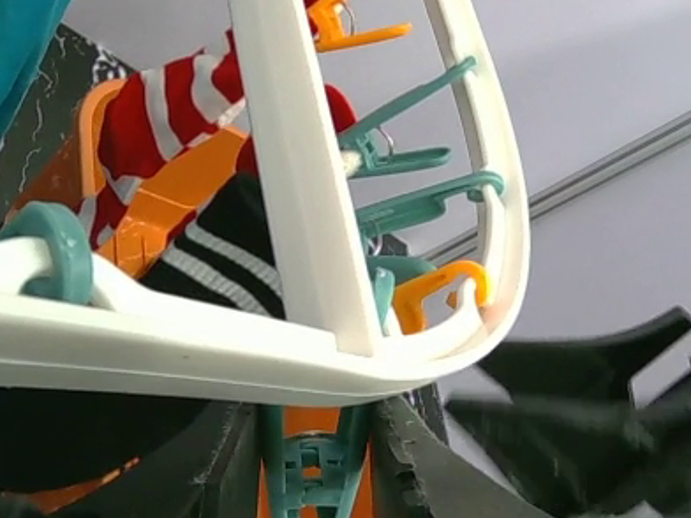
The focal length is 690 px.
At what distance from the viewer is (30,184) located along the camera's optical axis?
625 mm

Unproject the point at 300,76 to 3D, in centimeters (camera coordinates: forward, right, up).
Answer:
(12.4, -0.8, 3.2)

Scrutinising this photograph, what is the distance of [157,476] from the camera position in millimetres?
88

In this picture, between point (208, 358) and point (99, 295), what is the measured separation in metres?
0.017

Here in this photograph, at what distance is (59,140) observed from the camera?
0.678 metres

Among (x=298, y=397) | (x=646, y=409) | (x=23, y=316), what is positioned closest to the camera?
(x=23, y=316)

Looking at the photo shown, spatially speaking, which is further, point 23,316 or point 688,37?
point 688,37

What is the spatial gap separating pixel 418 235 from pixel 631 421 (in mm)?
901

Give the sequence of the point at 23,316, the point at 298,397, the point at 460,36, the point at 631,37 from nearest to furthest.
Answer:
the point at 23,316
the point at 298,397
the point at 460,36
the point at 631,37

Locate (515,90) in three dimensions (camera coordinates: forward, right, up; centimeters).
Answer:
(93.3, 22.4, 22.1)

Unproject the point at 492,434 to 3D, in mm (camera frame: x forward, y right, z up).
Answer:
(324, 70, -84)

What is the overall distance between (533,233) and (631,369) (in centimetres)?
75.8

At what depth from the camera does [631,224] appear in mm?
1018

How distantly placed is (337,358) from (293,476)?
1.66 inches

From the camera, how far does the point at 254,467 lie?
11.6cm

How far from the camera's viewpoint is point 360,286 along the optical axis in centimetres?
10.8

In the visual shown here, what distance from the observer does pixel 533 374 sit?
1.306ft

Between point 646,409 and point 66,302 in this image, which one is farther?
point 646,409

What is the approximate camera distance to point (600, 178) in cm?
106.6

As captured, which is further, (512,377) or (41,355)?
(512,377)

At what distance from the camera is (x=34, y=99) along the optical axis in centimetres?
67.5
